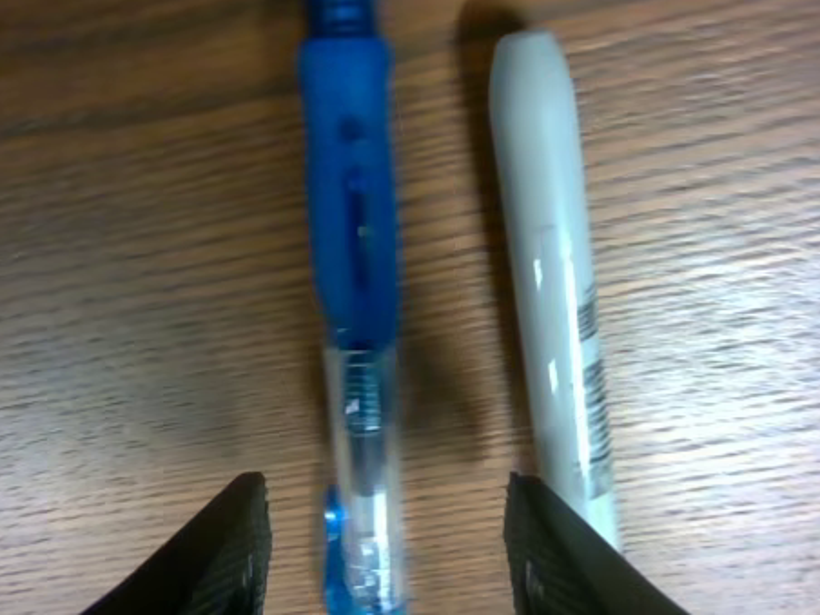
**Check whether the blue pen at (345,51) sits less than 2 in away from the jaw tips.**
nope

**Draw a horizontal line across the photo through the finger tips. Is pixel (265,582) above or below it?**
below

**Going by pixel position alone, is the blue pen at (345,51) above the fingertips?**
yep

